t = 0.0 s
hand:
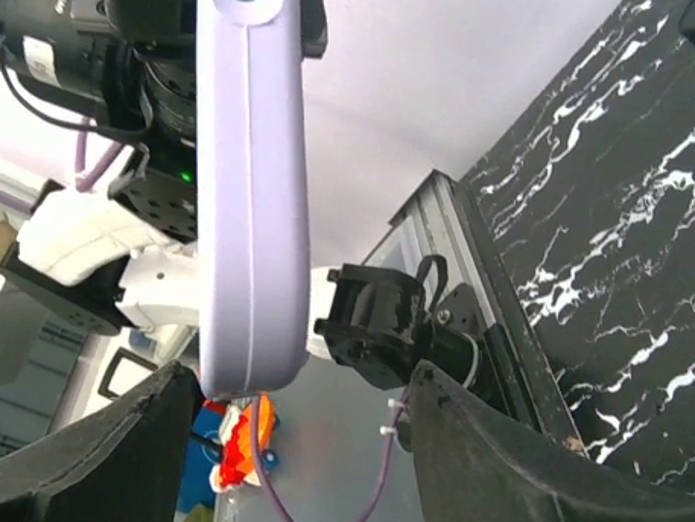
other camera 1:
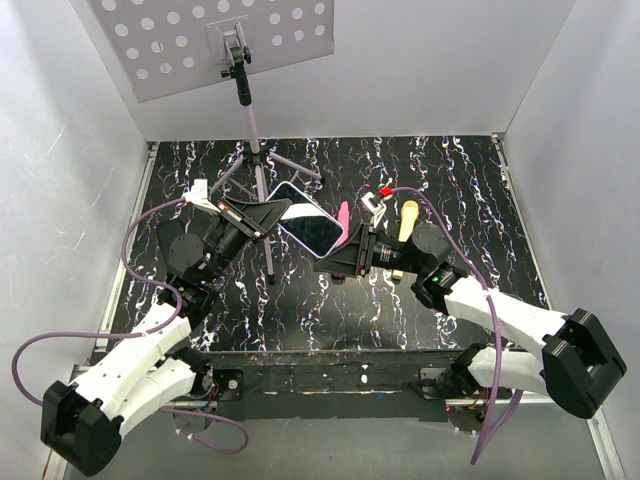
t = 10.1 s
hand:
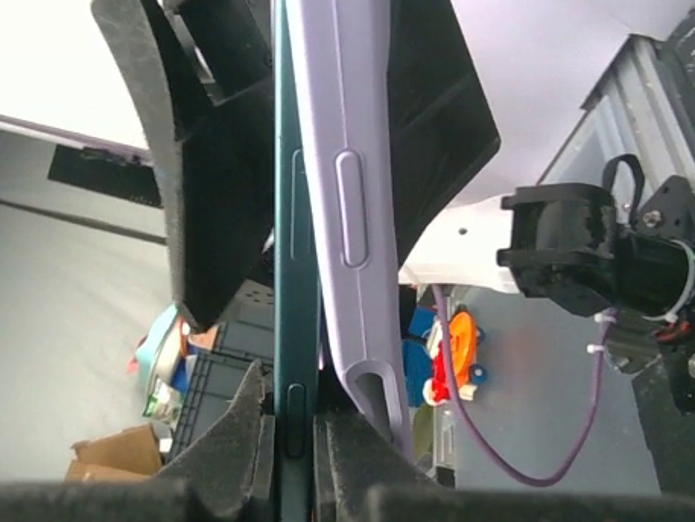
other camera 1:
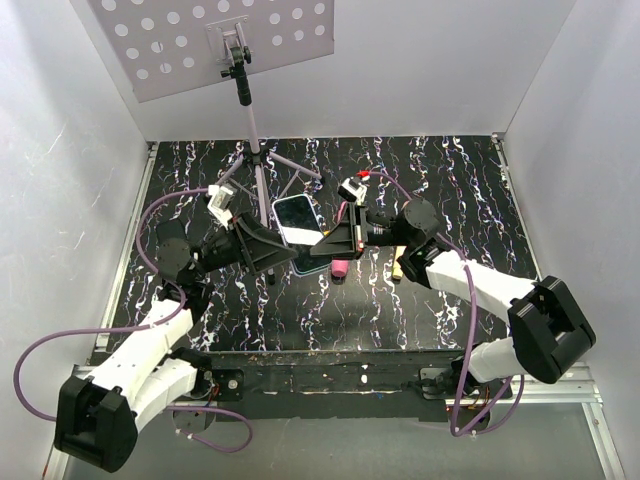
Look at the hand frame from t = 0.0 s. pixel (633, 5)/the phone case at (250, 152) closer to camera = the phone case at (250, 152)
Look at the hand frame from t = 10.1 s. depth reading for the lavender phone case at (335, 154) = 84 mm
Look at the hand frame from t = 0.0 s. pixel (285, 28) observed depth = 69 mm
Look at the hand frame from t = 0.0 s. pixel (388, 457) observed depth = 576 mm
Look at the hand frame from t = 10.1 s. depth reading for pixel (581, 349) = 606 mm
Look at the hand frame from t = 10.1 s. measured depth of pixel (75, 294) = 2909 mm
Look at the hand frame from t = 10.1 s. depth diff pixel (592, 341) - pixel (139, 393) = -2016 mm
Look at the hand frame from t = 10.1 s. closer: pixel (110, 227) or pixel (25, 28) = pixel (25, 28)
